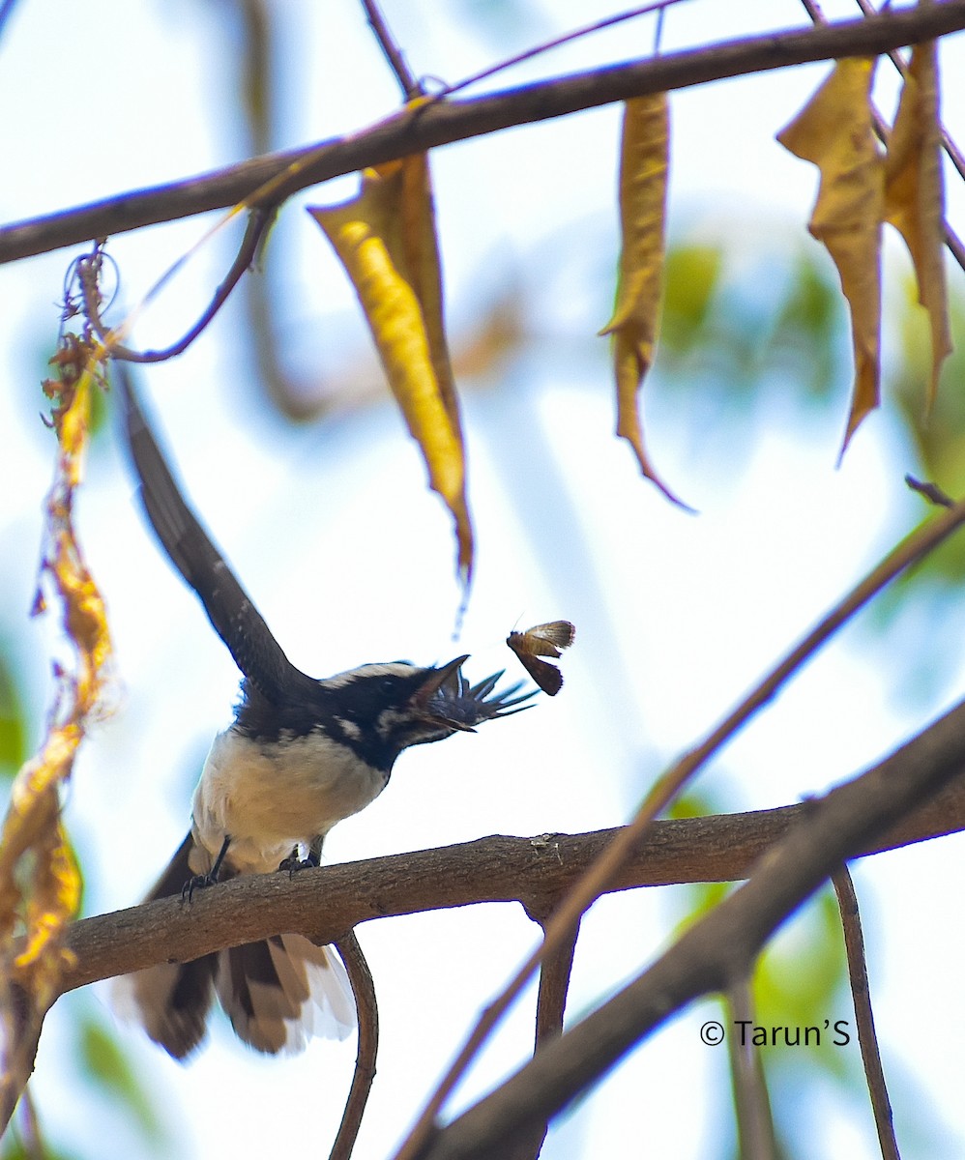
<question>Before I go further, how long is the dried yellow leaf at (406, 314)?</question>
<answer>10.0 centimeters.</answer>
<question>What's the camera depth reading for the dried yellow leaf at (406, 314)?</question>
<answer>50.4 centimeters.</answer>
